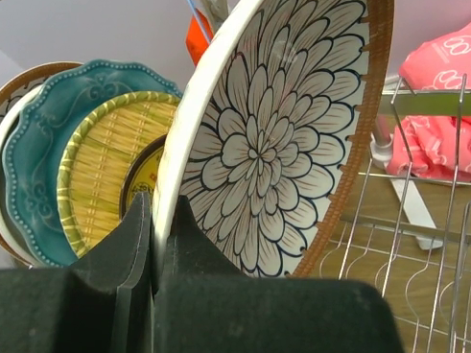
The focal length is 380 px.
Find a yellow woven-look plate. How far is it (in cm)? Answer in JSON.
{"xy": [98, 175], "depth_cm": 31.2}
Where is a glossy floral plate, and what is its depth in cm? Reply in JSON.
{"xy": [274, 112], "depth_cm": 20.1}
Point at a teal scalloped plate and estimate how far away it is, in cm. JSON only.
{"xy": [36, 170], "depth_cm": 30.1}
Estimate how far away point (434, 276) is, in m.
0.52
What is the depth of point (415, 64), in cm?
63.6
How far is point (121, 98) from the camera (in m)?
0.32
